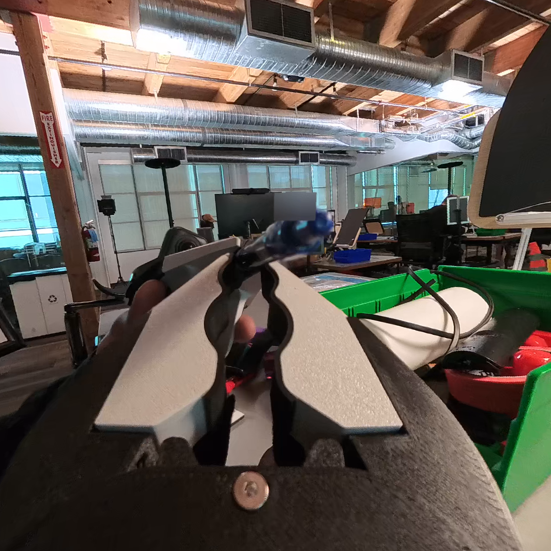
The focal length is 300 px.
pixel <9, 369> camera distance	8.0 feet
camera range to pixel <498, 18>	12.6 feet
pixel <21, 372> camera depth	7.8 feet
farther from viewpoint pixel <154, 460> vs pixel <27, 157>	Pixel <27, 157>
